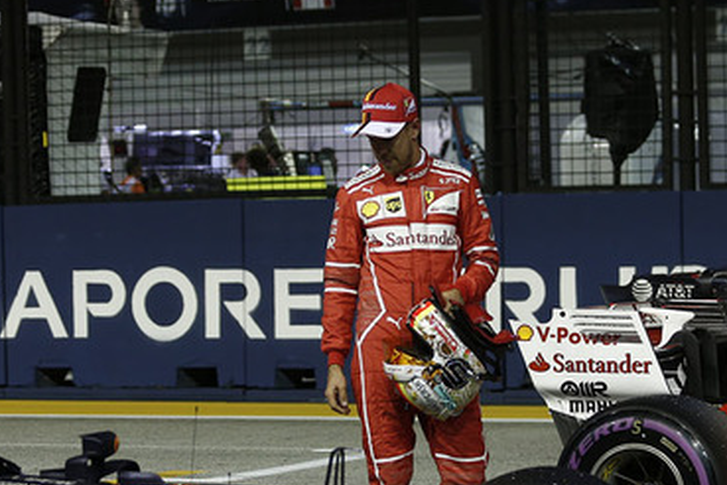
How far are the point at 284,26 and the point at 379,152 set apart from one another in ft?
34.8

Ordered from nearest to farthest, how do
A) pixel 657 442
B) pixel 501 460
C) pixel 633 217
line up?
1. pixel 657 442
2. pixel 501 460
3. pixel 633 217

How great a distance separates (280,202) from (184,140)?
7.69ft

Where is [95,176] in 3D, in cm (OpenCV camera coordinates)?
(-211, -52, 1616)

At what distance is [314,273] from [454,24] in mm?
3464

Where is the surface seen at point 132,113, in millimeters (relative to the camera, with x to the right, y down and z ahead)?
(-1817, -1015, 16212)

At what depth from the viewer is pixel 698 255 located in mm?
13465

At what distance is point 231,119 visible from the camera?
19.4 meters

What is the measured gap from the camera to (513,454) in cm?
1088

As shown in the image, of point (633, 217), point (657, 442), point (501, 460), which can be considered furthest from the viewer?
point (633, 217)

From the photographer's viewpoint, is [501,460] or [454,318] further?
[501,460]

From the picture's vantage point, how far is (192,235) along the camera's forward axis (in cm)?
1447

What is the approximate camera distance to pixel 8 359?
14.8 metres

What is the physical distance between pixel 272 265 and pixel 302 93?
375 centimetres

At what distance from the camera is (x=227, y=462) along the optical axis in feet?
35.5

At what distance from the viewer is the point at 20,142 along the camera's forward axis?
15.2m

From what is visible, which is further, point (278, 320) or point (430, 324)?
point (278, 320)

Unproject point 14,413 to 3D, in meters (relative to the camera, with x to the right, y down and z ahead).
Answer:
(-2.40, 1.18, 14.07)

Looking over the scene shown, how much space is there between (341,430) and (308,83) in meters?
5.60

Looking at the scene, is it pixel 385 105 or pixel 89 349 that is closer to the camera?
pixel 385 105

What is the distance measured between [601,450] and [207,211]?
765cm

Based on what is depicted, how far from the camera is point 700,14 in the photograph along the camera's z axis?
1385cm

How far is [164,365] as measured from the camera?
568 inches
